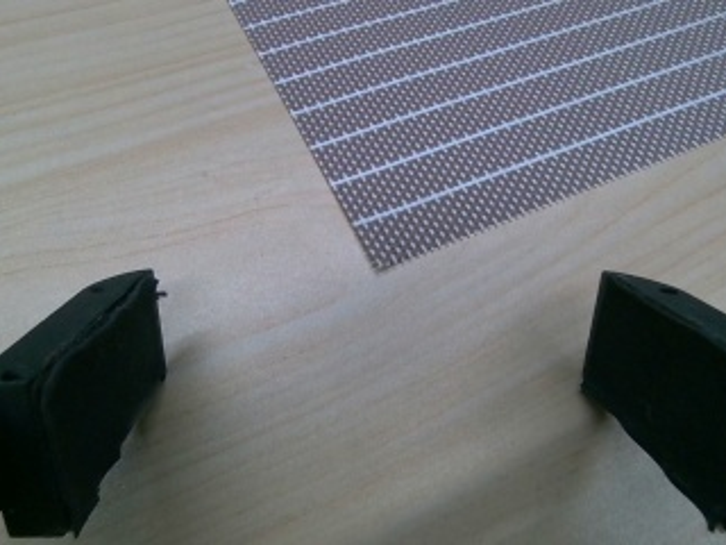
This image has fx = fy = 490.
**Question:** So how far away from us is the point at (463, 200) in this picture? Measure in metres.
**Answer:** around 0.12 m

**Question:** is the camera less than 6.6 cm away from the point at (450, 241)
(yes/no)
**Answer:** no

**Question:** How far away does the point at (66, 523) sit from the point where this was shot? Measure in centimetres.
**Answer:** around 6 cm

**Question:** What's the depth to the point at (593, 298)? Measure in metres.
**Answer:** around 0.11 m

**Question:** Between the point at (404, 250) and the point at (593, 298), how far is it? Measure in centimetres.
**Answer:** around 4 cm

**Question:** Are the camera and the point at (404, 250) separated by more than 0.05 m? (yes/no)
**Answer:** yes

